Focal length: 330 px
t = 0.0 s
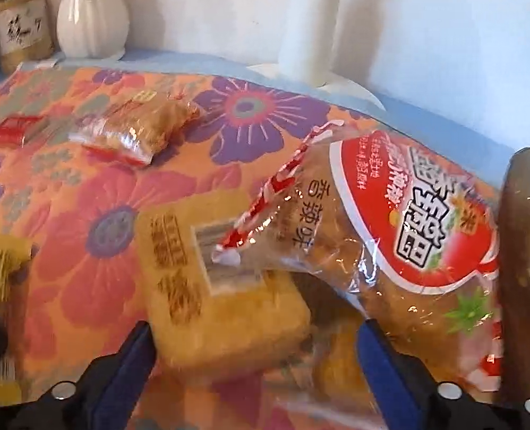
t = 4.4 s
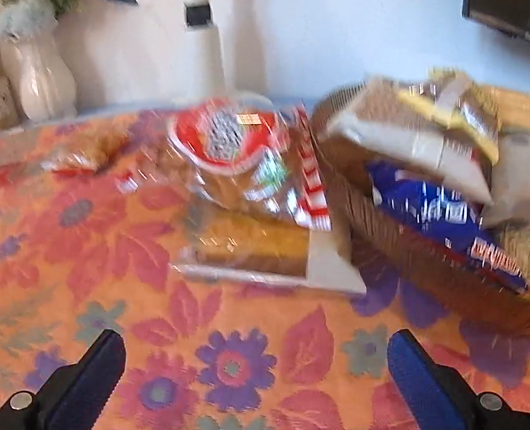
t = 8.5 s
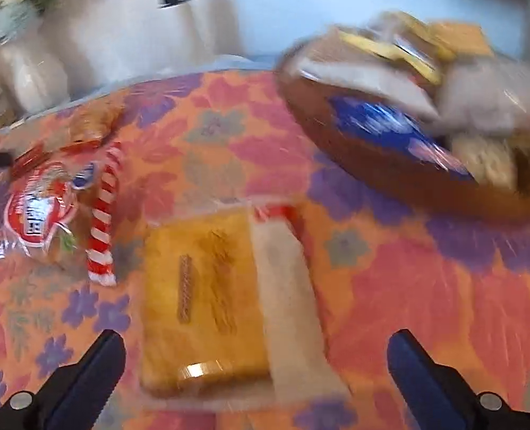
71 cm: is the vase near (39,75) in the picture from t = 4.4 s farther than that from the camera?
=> no
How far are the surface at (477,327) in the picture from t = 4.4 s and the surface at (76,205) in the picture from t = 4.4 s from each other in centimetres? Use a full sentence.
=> The surface at (477,327) in the picture from t = 4.4 s and the surface at (76,205) in the picture from t = 4.4 s sit about 31.7 cm from each other.
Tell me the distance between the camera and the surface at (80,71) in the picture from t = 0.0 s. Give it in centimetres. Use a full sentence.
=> Measured from the camera, the surface at (80,71) in the picture from t = 0.0 s is 31.6 cm away.
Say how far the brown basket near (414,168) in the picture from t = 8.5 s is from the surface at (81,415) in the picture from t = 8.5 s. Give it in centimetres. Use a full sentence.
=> Measured in 3D, the distance from the brown basket near (414,168) in the picture from t = 8.5 s to the surface at (81,415) in the picture from t = 8.5 s is 16.9 cm.
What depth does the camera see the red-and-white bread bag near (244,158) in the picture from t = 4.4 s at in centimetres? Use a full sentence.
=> From the lens, the red-and-white bread bag near (244,158) in the picture from t = 4.4 s is about 17.8 cm away.
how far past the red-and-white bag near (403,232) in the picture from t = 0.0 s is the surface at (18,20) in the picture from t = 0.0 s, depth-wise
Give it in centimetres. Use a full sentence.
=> From the camera, the surface at (18,20) in the picture from t = 0.0 s is more distant than the red-and-white bag near (403,232) in the picture from t = 0.0 s by 21.9 cm.
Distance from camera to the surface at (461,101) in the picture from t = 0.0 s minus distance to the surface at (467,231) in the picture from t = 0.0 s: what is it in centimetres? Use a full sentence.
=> The front-to-back separation from the surface at (467,231) in the picture from t = 0.0 s back to the surface at (461,101) in the picture from t = 0.0 s is 22.7 cm.
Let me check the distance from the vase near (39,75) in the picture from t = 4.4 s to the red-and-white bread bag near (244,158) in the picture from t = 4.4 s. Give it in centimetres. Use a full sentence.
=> In the real scene, the vase near (39,75) in the picture from t = 4.4 s and the red-and-white bread bag near (244,158) in the picture from t = 4.4 s are separated by 43.3 cm, point to point.
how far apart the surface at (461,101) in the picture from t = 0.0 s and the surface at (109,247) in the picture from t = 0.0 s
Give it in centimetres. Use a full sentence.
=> Going straight from the surface at (461,101) in the picture from t = 0.0 s to the surface at (109,247) in the picture from t = 0.0 s covers 39.2 cm.
